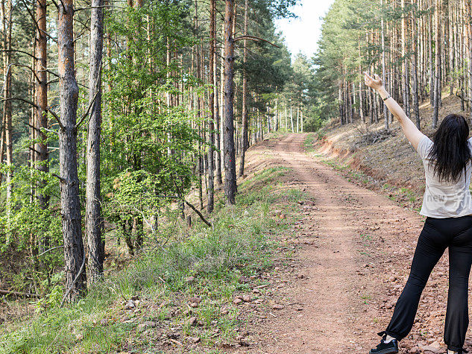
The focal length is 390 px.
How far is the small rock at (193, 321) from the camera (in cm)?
468.8
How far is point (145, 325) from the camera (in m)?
4.543
